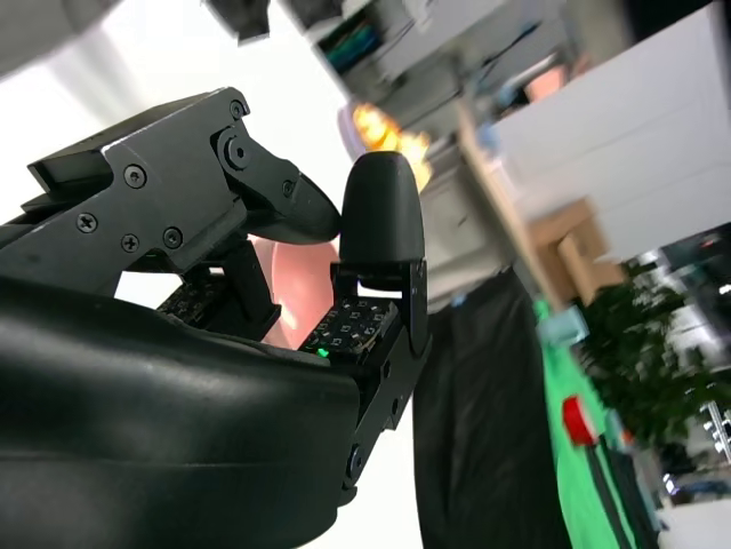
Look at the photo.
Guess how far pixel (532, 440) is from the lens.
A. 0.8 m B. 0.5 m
A
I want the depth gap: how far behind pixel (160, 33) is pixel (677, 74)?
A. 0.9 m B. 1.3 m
B
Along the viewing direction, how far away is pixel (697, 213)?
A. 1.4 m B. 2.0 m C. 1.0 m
B
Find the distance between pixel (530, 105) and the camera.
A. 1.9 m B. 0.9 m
A
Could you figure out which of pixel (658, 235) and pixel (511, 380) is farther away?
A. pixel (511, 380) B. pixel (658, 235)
B
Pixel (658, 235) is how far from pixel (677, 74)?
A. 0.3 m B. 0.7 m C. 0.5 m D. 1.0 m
B
